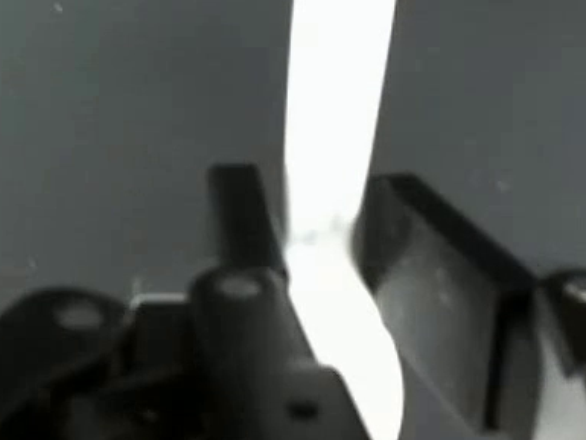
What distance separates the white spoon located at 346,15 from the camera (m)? Roughly 0.160 m.
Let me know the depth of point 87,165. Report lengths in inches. Somewhere near 11.6 in.
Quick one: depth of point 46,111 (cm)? Roughly 28.3 cm.
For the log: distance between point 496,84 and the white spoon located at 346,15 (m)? It's about 0.135 m.
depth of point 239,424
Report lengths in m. The camera is 0.101 m from point 239,424.
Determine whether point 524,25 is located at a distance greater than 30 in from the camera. No
